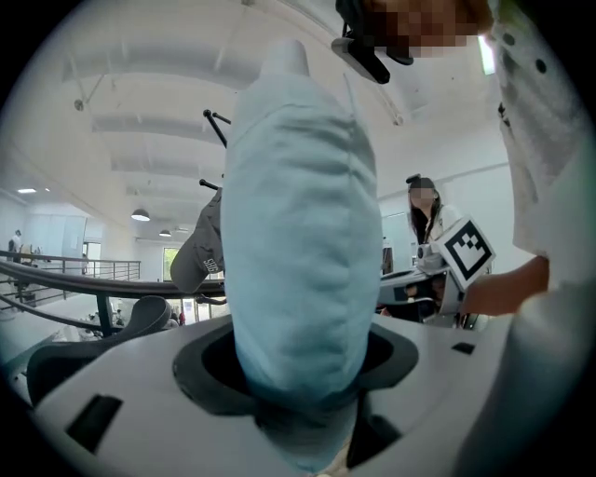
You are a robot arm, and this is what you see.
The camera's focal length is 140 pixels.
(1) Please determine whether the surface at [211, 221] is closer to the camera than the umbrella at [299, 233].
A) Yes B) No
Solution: B
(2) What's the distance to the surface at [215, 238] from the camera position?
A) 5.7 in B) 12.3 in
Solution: B
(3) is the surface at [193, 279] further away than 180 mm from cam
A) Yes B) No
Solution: A
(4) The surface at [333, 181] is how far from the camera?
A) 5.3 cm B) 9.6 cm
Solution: A
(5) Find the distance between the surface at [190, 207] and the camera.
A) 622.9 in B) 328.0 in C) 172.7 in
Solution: C
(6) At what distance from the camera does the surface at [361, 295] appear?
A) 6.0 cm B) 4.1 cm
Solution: A
